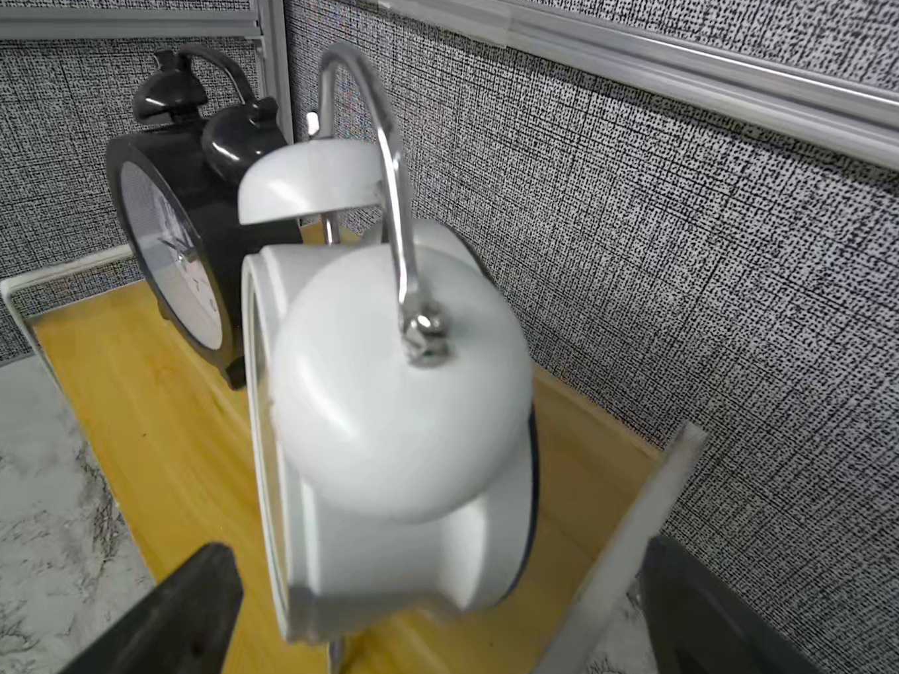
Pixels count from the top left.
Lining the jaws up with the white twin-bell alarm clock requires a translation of 1.7 centimeters to the left and 4.6 centimeters up.
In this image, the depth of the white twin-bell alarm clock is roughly 7.7 centimeters.
